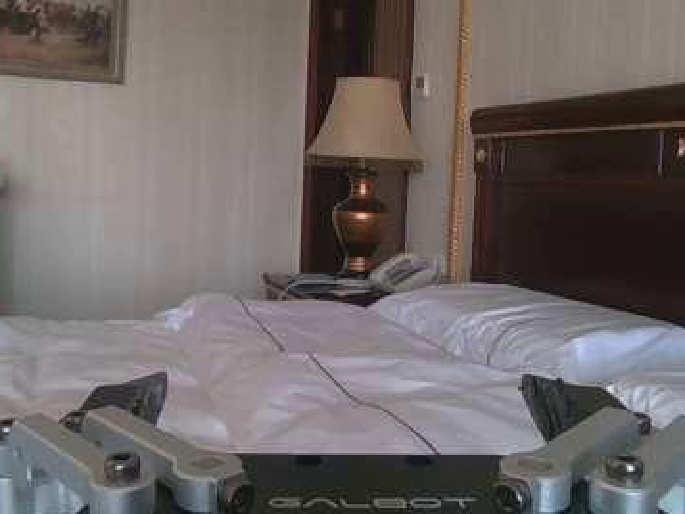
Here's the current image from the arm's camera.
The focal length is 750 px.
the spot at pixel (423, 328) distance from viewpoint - 1.88 m
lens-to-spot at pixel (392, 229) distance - 3.01 m
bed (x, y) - (281, 365)
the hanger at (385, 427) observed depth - not in this picture
